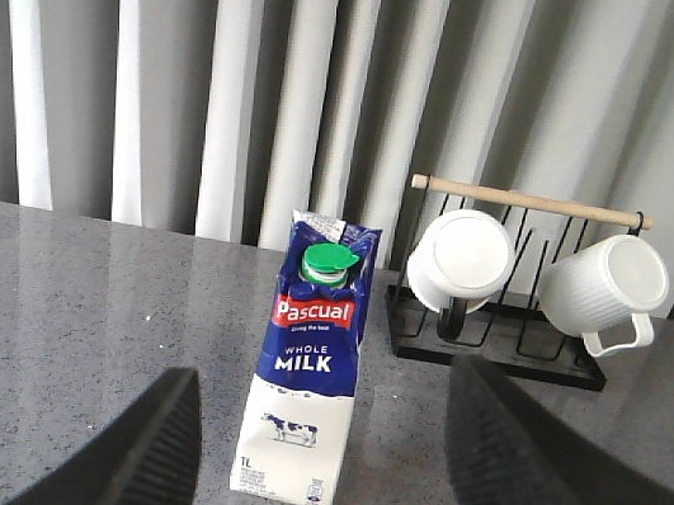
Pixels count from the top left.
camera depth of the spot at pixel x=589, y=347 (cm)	63.9
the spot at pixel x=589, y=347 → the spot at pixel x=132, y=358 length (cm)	44.9
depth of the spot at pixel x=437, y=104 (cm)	74.9
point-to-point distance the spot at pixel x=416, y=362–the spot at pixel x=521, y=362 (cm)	12.2
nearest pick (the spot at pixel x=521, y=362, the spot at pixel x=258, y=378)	spot at pixel x=258, y=378
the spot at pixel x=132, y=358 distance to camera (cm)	57.2
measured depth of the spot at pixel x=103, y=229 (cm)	77.8
